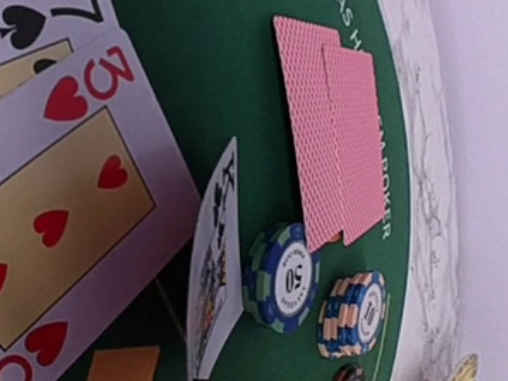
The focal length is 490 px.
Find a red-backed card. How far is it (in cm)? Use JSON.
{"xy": [350, 79], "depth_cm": 21.8}
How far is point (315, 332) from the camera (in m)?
0.202
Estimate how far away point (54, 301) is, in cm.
10.9
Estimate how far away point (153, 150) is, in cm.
13.2
